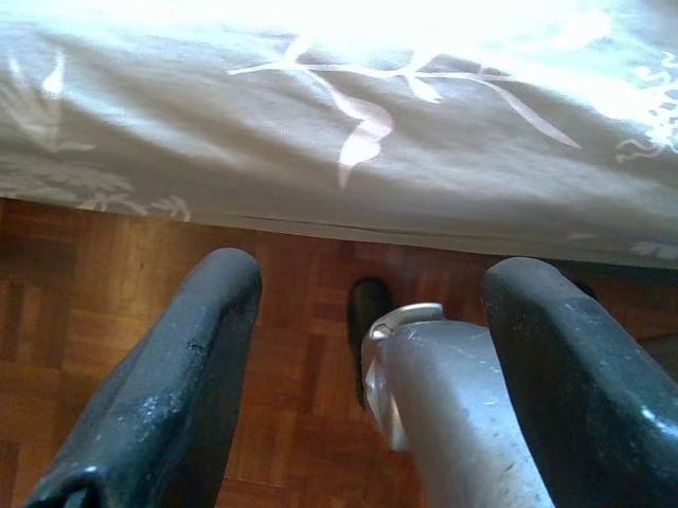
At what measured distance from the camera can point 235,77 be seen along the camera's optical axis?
0.194 metres

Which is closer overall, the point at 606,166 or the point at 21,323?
the point at 606,166

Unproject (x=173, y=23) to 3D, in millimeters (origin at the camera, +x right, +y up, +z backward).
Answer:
(-74, 101, -188)

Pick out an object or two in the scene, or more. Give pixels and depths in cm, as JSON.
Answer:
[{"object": "bed", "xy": [340, 138], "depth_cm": 20.4}]

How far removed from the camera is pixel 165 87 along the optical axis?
19.8 cm

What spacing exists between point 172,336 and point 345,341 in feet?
2.027

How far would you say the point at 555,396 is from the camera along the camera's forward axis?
7.2 cm

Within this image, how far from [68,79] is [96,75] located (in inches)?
0.73

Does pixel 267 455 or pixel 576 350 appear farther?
pixel 267 455

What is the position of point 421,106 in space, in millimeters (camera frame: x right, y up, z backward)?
(35, 66, -192)

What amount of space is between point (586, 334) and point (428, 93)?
14.8cm

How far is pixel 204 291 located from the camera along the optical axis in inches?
3.04

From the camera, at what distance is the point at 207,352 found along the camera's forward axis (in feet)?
0.210

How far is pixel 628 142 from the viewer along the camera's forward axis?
0.226 m

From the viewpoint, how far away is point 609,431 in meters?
0.058

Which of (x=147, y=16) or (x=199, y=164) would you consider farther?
(x=199, y=164)

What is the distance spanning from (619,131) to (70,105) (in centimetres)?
28.3

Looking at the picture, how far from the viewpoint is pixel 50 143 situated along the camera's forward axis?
24.2 cm
